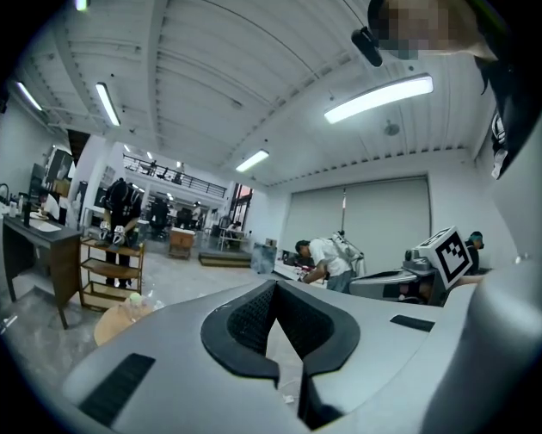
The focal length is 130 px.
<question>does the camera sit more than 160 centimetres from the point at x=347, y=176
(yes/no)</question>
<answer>yes</answer>
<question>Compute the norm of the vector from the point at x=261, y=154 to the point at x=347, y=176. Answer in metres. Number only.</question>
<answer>1.830</answer>
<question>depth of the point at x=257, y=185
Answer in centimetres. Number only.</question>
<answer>446.5</answer>
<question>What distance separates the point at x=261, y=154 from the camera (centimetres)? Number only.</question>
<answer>221.9</answer>
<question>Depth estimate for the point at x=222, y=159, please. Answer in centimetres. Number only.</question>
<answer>323.8</answer>
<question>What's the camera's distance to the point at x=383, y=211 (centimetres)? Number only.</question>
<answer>205.6</answer>
